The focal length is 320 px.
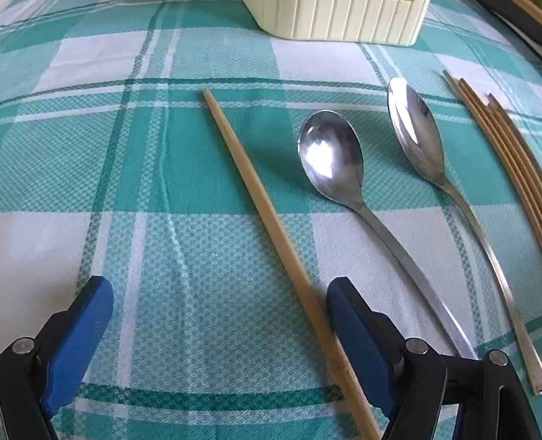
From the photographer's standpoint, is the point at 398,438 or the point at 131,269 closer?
the point at 398,438

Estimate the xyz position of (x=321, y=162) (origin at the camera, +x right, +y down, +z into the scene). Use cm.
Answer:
(2.3, -2.6, 14.1)

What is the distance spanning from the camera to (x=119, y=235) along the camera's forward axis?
0.123m

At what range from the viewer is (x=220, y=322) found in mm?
113

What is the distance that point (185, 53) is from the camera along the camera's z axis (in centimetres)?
19.5

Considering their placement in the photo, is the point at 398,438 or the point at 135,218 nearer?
the point at 398,438

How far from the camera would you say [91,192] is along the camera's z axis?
0.131 metres

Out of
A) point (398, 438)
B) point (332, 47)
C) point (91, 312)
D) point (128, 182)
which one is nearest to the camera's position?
point (398, 438)

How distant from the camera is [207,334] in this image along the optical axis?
0.362ft

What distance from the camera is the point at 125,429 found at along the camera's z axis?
0.086 m

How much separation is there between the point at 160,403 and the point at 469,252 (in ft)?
0.513

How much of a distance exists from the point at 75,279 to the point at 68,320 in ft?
0.130

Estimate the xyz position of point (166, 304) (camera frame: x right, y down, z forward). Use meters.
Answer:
(-0.039, 0.033, 0.113)

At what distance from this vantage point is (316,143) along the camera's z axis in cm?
13.9

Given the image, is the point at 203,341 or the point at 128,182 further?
the point at 128,182

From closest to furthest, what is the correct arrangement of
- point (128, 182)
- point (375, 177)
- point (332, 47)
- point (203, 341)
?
point (203, 341)
point (128, 182)
point (375, 177)
point (332, 47)

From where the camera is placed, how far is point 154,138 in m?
0.152

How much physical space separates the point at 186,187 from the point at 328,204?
0.066 m

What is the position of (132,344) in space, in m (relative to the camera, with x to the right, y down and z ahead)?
(-0.049, 0.047, 0.103)

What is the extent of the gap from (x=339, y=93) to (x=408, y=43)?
0.129m

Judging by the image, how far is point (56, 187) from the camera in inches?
5.10

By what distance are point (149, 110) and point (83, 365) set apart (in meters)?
0.139
